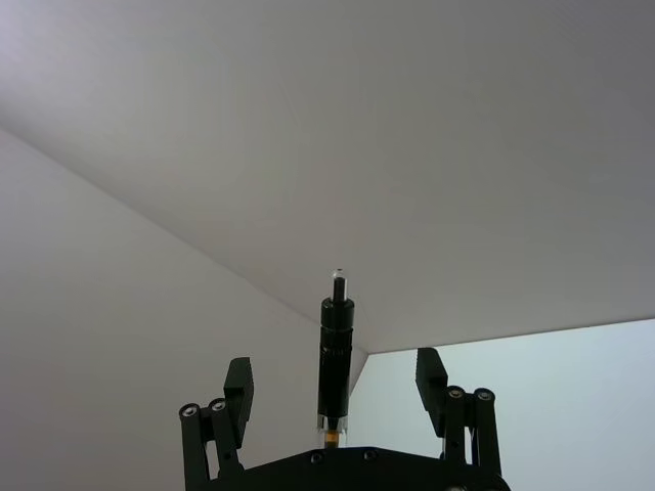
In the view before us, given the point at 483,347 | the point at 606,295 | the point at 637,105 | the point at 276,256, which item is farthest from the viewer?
the point at 276,256

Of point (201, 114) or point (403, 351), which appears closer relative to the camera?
point (201, 114)

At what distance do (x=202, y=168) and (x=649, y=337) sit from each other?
51.3cm

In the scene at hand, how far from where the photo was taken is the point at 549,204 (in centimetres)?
30.7

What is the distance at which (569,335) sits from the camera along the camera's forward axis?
429 millimetres

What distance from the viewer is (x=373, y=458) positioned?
10.3 centimetres

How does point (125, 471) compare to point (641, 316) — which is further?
point (125, 471)

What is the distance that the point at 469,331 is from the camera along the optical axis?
0.58 metres

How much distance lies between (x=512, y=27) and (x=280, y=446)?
833 mm

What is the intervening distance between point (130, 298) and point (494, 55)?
75.9 centimetres

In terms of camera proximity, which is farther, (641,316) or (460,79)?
(641,316)

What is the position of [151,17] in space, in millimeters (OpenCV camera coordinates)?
(-143, -190, 332)

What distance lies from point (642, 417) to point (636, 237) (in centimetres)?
15.7

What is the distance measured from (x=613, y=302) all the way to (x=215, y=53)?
42.0cm

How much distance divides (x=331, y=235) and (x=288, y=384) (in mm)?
471

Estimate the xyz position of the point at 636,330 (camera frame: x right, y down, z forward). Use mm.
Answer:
(286, 78, 365)

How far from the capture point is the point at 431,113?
0.29 meters

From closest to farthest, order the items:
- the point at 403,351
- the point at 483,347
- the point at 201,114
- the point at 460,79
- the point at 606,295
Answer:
the point at 460,79 < the point at 606,295 < the point at 201,114 < the point at 483,347 < the point at 403,351

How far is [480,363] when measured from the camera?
1.775 ft

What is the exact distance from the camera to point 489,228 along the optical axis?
1.198 feet

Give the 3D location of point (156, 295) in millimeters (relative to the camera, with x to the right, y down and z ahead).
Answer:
(-336, 99, 803)

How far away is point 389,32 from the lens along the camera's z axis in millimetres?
249

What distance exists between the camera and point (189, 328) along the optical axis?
81.4 centimetres
